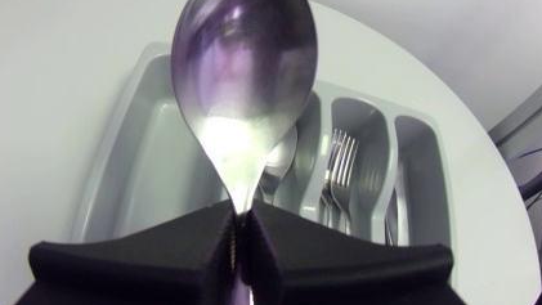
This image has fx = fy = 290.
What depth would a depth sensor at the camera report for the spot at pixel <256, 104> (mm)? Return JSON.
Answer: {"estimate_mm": 84}
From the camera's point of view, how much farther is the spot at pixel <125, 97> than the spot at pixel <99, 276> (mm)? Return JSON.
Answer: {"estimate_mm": 146}
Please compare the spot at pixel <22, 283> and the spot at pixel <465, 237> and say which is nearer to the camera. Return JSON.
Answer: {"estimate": "spot at pixel <22, 283>"}
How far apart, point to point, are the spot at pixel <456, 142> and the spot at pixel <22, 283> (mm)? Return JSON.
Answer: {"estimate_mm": 509}
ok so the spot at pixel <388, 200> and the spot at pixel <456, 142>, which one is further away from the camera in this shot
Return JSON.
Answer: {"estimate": "spot at pixel <456, 142>"}
